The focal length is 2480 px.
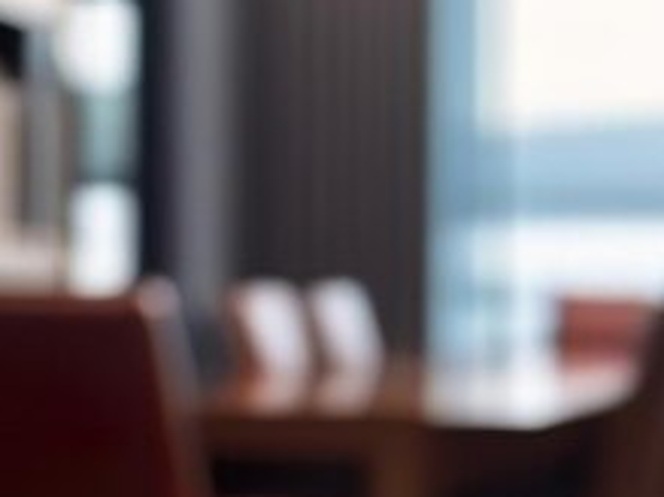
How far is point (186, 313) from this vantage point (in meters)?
7.41

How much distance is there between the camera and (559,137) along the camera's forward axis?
30.0 feet

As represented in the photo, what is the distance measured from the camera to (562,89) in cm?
904

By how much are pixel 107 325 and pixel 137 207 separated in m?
4.35

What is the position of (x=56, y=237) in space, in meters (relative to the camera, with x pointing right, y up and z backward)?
(-0.53, 0.02, -4.73)

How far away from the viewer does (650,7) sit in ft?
29.5

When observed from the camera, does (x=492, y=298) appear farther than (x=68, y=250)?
Yes

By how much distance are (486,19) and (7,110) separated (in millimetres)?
4039

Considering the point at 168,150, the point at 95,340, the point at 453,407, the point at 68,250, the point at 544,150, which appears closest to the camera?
the point at 95,340

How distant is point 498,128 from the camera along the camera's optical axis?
8.44 m

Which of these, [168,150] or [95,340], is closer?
[95,340]

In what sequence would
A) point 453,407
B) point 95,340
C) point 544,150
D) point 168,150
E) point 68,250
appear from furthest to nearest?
point 544,150 > point 168,150 > point 68,250 > point 453,407 > point 95,340

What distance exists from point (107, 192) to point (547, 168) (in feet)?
7.55

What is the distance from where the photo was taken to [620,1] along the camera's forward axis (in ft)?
29.4

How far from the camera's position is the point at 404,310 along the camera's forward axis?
311 inches

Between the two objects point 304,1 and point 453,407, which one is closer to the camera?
point 453,407

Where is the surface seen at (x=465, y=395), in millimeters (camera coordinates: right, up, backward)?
(218, -240, -4035)

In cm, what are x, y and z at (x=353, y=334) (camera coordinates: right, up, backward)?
(5, -22, -632)

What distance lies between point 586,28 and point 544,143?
47 cm

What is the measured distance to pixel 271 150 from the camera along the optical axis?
785cm

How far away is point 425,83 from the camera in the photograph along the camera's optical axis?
7.92 metres

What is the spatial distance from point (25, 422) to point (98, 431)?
0.09 meters

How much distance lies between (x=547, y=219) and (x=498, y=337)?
72 centimetres
